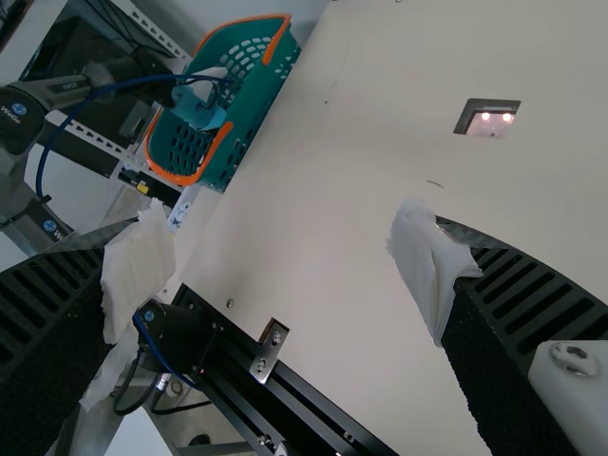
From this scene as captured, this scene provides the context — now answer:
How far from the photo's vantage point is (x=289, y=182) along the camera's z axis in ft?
1.949

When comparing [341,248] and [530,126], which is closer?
[530,126]

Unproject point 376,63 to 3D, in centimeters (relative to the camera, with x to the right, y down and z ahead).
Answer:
(11.2, -25.7, 57.9)

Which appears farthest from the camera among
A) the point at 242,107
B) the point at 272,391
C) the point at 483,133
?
the point at 242,107

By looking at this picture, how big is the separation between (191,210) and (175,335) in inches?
18.47

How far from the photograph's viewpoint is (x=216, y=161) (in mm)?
672

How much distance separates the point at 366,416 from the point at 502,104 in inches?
15.18

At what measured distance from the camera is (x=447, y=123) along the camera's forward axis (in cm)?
46.6

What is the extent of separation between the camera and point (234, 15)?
101.1cm

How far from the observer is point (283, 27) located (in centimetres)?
66.7

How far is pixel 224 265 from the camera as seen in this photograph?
0.613 m

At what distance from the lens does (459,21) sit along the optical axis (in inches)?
20.29

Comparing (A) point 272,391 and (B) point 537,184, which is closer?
(B) point 537,184

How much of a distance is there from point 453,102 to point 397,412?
37.4 centimetres

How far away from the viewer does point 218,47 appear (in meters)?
0.849

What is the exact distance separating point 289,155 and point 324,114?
0.087 metres

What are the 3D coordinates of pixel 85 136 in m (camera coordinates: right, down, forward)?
(-0.628, -0.262, 1.055)

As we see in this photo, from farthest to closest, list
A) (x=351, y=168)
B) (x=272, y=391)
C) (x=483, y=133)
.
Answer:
(x=351, y=168)
(x=272, y=391)
(x=483, y=133)

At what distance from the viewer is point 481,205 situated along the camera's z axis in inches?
15.97

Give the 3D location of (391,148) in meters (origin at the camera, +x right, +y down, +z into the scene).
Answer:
(0.117, -0.107, 0.502)

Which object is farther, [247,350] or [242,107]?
[242,107]

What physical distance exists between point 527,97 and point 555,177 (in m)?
0.108

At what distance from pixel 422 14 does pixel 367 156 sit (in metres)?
0.245
